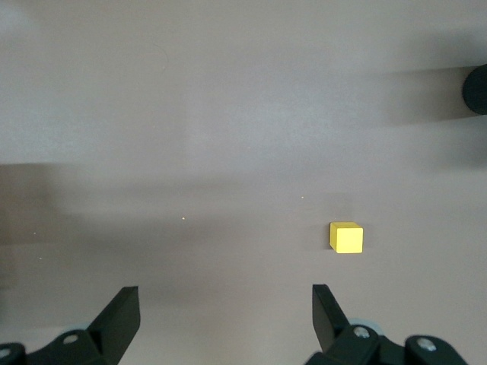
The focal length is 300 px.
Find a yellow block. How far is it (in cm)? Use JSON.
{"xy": [345, 233], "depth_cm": 56.0}
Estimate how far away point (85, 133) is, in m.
0.583
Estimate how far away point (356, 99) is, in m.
0.573
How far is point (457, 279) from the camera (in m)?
0.619
